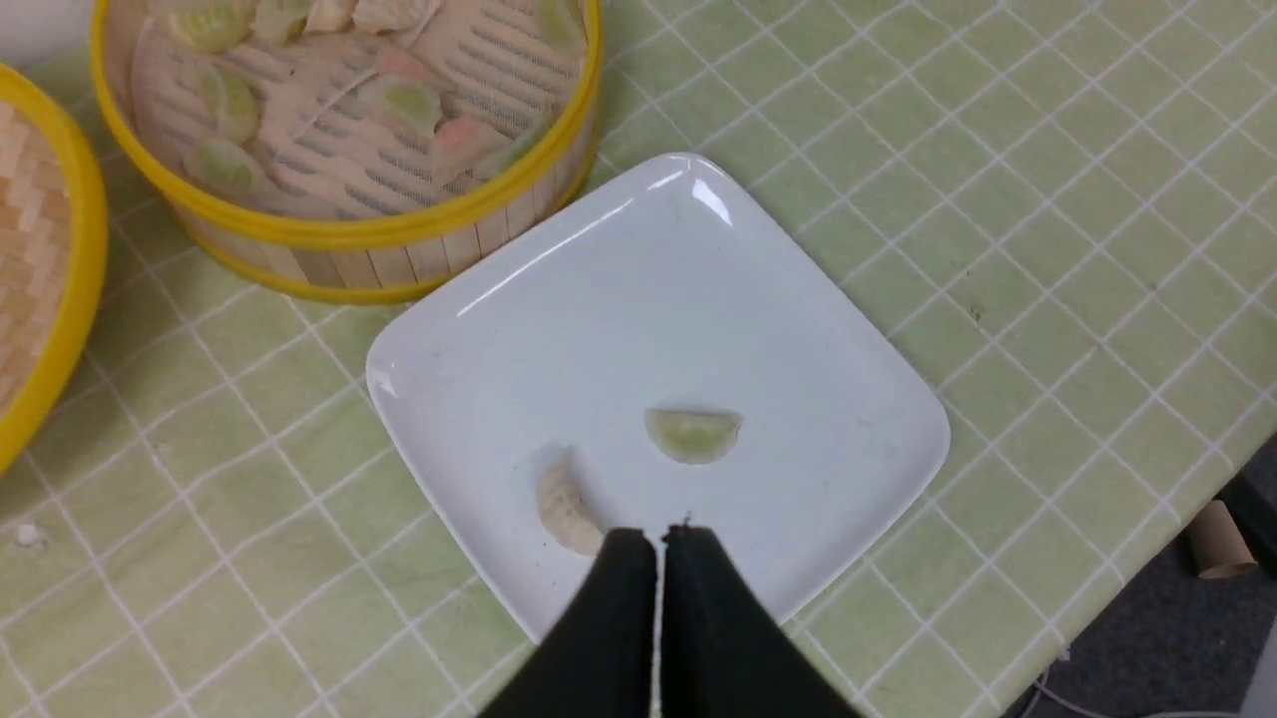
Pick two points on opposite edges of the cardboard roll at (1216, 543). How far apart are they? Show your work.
Physical size ≈ 6.5 cm
Opposite edges: (1192, 557), (1239, 531)
Apparent size = √((1239 - 1192)² + (557 - 531)²) = 54 px
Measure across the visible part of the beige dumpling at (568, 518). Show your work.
Physical size ≈ 4.5 cm
Opposite edges: (548, 468), (583, 556)
Apparent size = √((583 - 548)² + (556 - 468)²) = 95 px
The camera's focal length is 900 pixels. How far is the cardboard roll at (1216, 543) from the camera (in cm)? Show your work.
Distance from the camera = focal length × physical size / apparent size = 900 × 6.5 / 54 = 108.3 cm
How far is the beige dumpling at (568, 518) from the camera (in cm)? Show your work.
Distance from the camera = focal length × physical size / apparent size = 900 × 4.5 / 95 = 42.6 cm
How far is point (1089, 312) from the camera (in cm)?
51.2
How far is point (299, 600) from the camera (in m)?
0.419
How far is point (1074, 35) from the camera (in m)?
0.590
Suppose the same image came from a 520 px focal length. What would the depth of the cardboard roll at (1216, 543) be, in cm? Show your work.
Distance from the camera = focal length × physical size / apparent size = 520 × 6.5 / 54 = 62.6 cm
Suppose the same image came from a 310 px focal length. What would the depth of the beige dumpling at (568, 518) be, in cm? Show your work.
Distance from the camera = focal length × physical size / apparent size = 310 × 4.5 / 95 = 14.7 cm
